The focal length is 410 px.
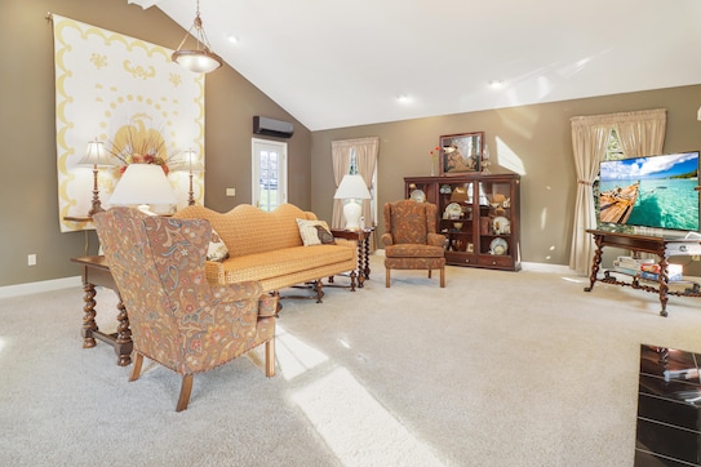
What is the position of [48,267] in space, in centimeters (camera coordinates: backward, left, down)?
(-471, 355, 40)

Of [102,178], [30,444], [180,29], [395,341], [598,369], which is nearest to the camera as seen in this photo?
[30,444]

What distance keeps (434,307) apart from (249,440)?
2546 mm

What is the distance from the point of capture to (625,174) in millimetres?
4707

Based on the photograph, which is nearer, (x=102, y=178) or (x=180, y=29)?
(x=102, y=178)

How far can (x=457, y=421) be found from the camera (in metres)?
1.91

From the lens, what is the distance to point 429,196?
656 cm

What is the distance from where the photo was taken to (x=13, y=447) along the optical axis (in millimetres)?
1679

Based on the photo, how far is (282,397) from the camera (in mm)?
2127

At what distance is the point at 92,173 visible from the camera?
494cm

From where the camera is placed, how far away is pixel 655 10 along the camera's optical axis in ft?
13.7

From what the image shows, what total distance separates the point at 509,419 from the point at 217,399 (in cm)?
147

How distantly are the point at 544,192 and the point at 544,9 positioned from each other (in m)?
2.57

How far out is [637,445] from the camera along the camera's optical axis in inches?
68.1

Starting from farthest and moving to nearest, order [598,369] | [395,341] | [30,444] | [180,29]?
1. [180,29]
2. [395,341]
3. [598,369]
4. [30,444]

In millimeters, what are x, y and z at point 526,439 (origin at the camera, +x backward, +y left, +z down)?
(-1771, -766, 901)

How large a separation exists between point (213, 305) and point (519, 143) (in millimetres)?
5531

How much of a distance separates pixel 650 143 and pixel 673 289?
1851mm

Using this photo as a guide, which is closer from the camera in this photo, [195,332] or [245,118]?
[195,332]

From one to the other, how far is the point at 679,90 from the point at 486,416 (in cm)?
536

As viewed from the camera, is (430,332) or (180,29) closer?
(430,332)

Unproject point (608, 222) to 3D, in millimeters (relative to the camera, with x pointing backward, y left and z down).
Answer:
(-4926, -3090, -128)

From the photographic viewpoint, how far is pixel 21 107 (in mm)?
4445
